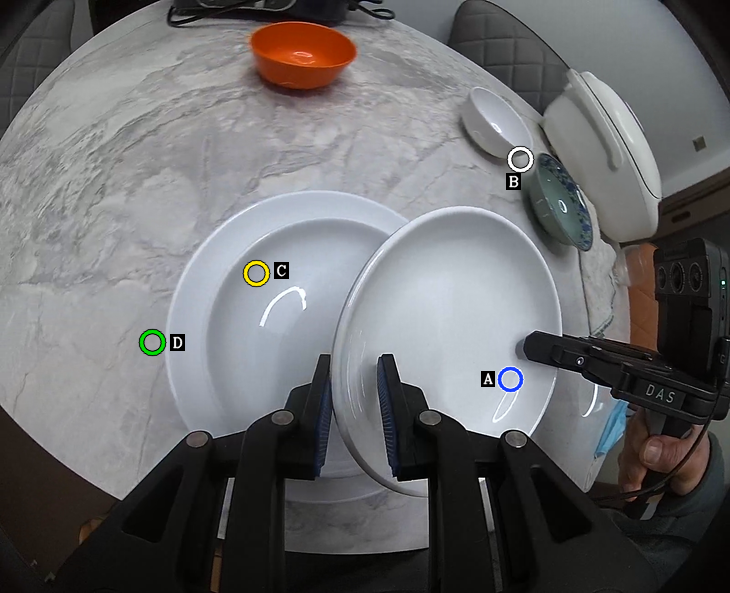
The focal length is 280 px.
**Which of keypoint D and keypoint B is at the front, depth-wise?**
Keypoint D is closer.

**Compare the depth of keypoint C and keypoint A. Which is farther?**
That would be keypoint C.

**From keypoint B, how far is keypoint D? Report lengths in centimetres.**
Straight line: 51.1 cm.

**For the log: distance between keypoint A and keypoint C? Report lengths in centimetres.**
Around 19.1 cm, point to point.

